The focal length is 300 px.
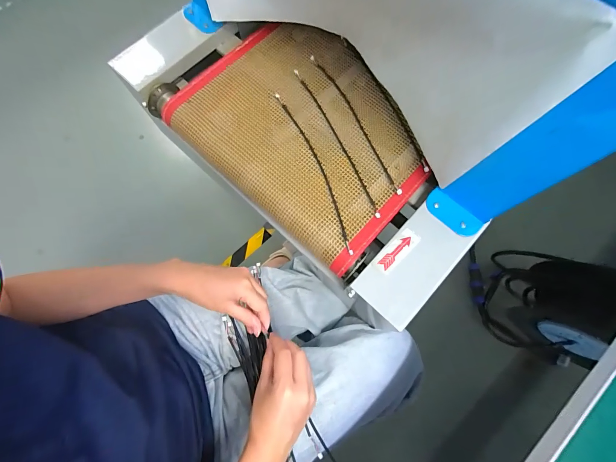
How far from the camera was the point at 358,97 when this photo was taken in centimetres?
49.1

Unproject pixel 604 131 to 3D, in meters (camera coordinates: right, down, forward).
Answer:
(0.221, -0.074, 0.221)

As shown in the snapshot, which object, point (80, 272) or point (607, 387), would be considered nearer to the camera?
point (607, 387)

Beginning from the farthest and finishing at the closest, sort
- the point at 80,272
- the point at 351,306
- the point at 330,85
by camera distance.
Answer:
the point at 351,306, the point at 330,85, the point at 80,272

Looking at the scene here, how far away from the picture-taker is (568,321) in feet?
2.436

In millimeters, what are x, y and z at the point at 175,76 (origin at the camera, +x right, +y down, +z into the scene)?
(-229, -267, 514)

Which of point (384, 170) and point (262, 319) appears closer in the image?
point (262, 319)

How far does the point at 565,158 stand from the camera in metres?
0.259

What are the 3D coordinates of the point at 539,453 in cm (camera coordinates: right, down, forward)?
(18.7, 18.0, 24.0)

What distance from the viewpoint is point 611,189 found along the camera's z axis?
3.495 ft

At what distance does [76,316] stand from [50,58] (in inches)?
79.38

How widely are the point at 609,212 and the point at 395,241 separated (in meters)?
1.197

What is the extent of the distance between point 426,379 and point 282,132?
0.971 metres

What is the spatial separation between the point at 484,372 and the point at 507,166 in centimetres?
91.7

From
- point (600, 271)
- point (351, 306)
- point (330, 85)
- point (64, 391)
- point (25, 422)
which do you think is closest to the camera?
point (25, 422)

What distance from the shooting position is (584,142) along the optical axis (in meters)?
0.237

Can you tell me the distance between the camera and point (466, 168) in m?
0.347

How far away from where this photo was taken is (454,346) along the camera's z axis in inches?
39.97

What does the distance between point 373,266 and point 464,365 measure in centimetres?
84.0

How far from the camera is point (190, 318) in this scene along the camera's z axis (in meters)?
0.447

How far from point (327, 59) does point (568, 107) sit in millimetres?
390

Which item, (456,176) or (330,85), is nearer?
(456,176)

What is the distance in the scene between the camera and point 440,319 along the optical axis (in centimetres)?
104.7
